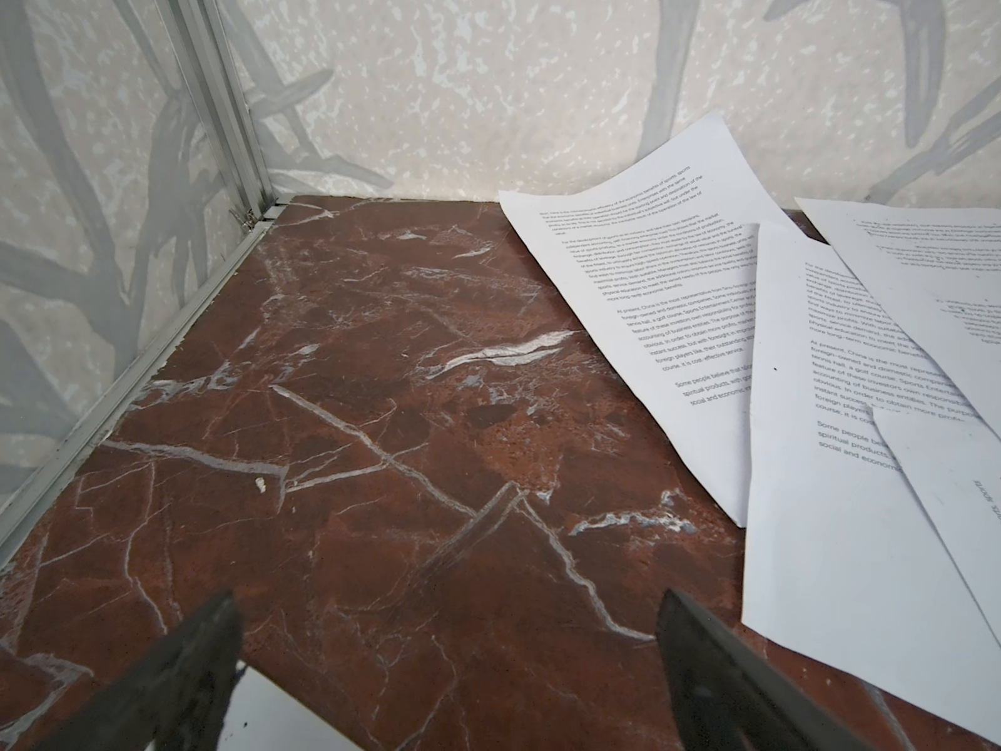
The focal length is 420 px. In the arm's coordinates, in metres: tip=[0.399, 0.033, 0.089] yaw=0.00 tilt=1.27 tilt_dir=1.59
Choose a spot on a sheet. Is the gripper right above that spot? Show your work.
Sheet: pixel (936, 447)
Where the gripper would land: (454, 697)
Gap right in the image ~ 0.237 m
Gap up in the image ~ 0.090 m
Image right, in the arm's axes = (cos(yaw), sin(yaw)) = (cos(0.00), sin(0.00)) = (1.000, 0.000)
Image up, in the arm's axes = (-sin(yaw), cos(yaw)) = (0.000, 1.000)
Move = gap right * image right + gap up * image up = 0.237 * (1.000, 0.000) + 0.090 * (0.000, 1.000) = (0.237, 0.090) m
Goal = tip + move = (0.399, 0.033) + (0.237, 0.090) = (0.636, 0.123) m
Distance to move = sqrt(0.237**2 + 0.090**2) = 0.254 m
Lined up (within 0.02 m)? 0.254 >= 0.02, so no
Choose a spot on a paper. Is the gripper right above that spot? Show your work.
Paper: pixel (857, 592)
Where the gripper would land: (454, 697)
Gap right in the image ~ 0.158 m
Gap up in the image ~ 0.029 m
Image right, in the arm's axes = (cos(yaw), sin(yaw)) = (cos(0.00), sin(0.00)) = (1.000, 0.000)
Image up, in the arm's axes = (-sin(yaw), cos(yaw)) = (0.000, 1.000)
Move = gap right * image right + gap up * image up = 0.158 * (1.000, 0.000) + 0.029 * (0.000, 1.000) = (0.158, 0.029) m
Goal = tip + move = (0.399, 0.033) + (0.158, 0.029) = (0.557, 0.062) m
Distance to move = sqrt(0.158**2 + 0.029**2) = 0.161 m
Lined up (within 0.02 m)? 0.161 >= 0.02, so no
